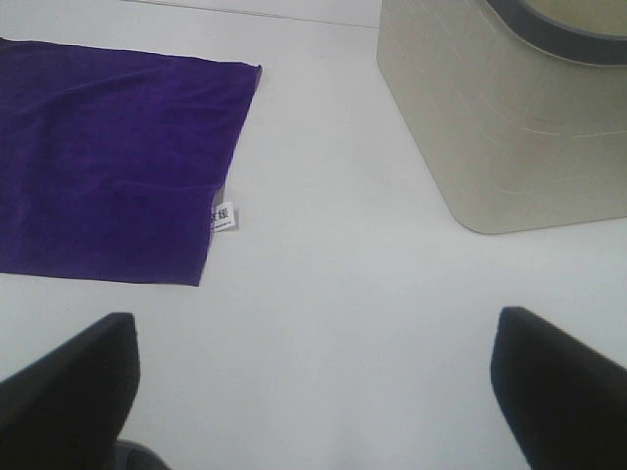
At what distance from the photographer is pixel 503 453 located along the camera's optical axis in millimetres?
332

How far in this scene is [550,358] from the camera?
0.313 ft

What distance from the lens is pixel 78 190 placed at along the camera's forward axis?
1.513 feet

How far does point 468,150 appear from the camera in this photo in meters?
0.399

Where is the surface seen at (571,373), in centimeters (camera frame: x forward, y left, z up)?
(8.9, -4.6, -2.8)

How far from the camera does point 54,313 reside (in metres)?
0.388

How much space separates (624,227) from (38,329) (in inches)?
20.04

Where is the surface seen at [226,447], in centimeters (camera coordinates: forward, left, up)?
(33.0, 5.8, -15.3)

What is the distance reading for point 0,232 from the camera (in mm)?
430

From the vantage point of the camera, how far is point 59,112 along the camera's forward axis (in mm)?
524

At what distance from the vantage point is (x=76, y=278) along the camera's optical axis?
1.335ft

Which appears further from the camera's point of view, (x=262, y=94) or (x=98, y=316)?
(x=262, y=94)

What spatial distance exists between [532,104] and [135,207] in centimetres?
34.0

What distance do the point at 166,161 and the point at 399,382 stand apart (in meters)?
0.303

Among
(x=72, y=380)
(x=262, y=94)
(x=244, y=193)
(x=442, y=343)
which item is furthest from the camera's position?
(x=262, y=94)

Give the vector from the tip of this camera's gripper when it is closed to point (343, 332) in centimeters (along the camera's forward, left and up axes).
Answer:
(26.2, -2.3, -5.8)

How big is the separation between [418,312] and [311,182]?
16.5 centimetres

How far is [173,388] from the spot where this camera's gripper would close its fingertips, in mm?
269

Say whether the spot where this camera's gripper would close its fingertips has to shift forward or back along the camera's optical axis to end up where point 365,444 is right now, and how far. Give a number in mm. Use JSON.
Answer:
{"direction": "forward", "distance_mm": 213}

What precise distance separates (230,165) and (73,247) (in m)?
0.160

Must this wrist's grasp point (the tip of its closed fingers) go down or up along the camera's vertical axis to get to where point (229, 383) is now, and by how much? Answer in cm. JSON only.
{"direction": "down", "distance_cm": 8.8}

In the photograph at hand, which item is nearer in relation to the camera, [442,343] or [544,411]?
[544,411]

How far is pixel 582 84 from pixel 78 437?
0.329 metres

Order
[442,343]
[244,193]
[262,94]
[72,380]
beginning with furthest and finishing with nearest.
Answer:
[262,94] > [244,193] > [442,343] > [72,380]

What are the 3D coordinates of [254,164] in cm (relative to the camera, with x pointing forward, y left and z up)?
(49.4, 6.0, 5.5)

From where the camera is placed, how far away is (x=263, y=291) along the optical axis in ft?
1.323

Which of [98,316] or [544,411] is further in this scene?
[98,316]
